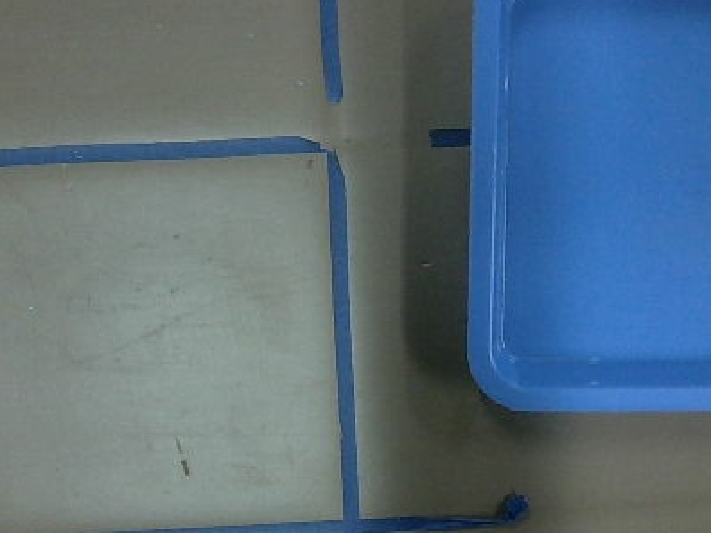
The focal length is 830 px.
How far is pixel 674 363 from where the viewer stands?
50.4 centimetres

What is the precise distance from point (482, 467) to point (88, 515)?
24.9 centimetres

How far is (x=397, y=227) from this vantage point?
0.498 m

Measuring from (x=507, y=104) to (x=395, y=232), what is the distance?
0.325 feet

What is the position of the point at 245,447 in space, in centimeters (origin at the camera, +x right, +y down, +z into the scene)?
(-6.9, 11.3, 51.9)

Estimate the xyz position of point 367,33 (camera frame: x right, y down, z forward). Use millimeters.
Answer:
(7, -135, 482)

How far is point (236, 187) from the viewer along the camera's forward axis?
0.496 metres

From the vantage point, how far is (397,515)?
52.4 cm

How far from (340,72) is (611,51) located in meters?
0.158

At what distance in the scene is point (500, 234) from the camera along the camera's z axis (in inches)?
19.28

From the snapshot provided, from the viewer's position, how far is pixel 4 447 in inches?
20.47

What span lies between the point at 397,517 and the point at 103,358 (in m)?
0.209

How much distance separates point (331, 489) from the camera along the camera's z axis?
0.522m

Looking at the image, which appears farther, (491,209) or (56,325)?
(56,325)

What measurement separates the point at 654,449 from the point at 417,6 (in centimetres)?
30.8

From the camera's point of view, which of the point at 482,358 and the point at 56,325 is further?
the point at 56,325

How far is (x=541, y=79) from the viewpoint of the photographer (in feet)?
1.582

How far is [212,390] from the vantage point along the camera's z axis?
51.4 centimetres

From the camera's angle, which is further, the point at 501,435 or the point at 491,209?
the point at 501,435

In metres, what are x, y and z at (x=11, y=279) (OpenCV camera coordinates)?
(-0.206, 0.008, 0.505)

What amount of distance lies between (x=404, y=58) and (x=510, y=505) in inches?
11.17
